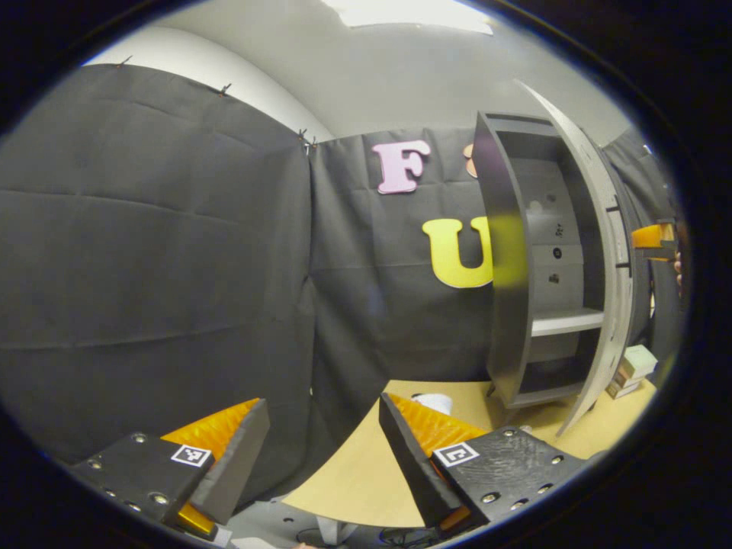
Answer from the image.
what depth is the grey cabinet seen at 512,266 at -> Approx. 59.4 cm
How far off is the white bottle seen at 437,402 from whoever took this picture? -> Approx. 61.8 cm
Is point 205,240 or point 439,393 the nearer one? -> Point 205,240
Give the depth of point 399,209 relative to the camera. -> Approx. 109.2 cm
